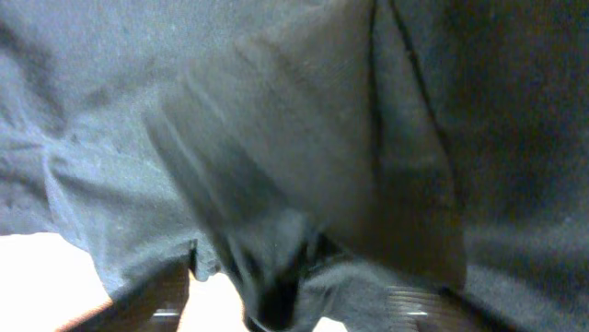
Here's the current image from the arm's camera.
**lateral delta fingertips to the black fabric near <369, 133>
Answer in millimetres. Just the number. Positive means right.**
29

**For this image, determine the depth of the black fabric near <369, 133>. Answer in millimetres. Just the number.**
111

**On the wrist camera, does the arm need to shift up or down to be pointed dead at the black fabric near <369, 133>?**
up

